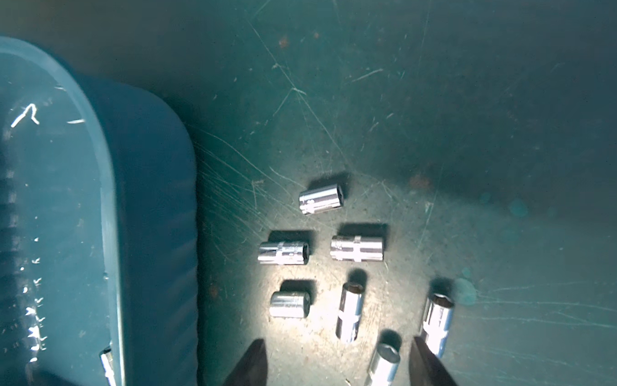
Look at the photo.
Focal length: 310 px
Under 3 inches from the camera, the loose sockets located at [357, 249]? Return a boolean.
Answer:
false
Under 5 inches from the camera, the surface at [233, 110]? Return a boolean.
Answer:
false
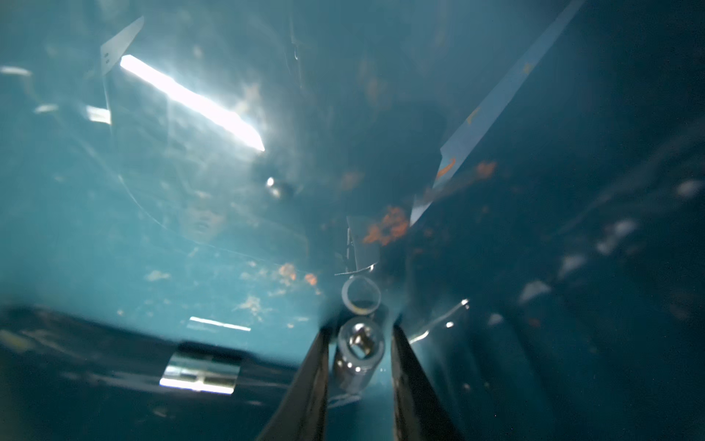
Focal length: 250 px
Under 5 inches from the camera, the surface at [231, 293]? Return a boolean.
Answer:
true
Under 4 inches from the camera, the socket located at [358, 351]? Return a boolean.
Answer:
true
